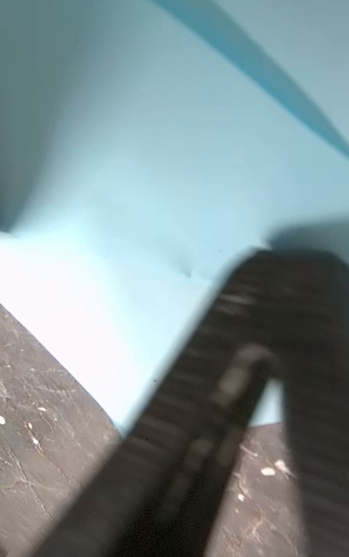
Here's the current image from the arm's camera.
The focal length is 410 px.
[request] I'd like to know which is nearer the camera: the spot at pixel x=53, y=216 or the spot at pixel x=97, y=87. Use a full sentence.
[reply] Of the spot at pixel x=97, y=87 and the spot at pixel x=53, y=216, the one nearer the lens is the spot at pixel x=97, y=87.
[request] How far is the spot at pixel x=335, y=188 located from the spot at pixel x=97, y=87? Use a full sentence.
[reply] The estimated distance from the spot at pixel x=97, y=87 to the spot at pixel x=335, y=188 is 3.7 cm.
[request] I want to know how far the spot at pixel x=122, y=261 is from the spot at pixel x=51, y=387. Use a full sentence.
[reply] The direct distance between the spot at pixel x=122, y=261 and the spot at pixel x=51, y=387 works out to 7.2 cm.
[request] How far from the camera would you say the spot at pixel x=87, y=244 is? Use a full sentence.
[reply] Along the camera's viewing axis, the spot at pixel x=87, y=244 is 8.6 cm out.
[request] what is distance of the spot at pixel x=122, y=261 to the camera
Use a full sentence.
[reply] From the viewpoint of this photo, the spot at pixel x=122, y=261 is 8.5 cm away.
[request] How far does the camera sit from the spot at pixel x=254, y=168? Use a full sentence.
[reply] The z-distance from the camera to the spot at pixel x=254, y=168 is 5.9 cm.
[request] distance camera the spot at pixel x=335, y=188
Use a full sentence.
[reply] The photo places the spot at pixel x=335, y=188 at a depth of 5.6 cm.
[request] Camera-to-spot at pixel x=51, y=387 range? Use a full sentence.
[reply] Seen from the camera, the spot at pixel x=51, y=387 lies at a depth of 14.0 cm.
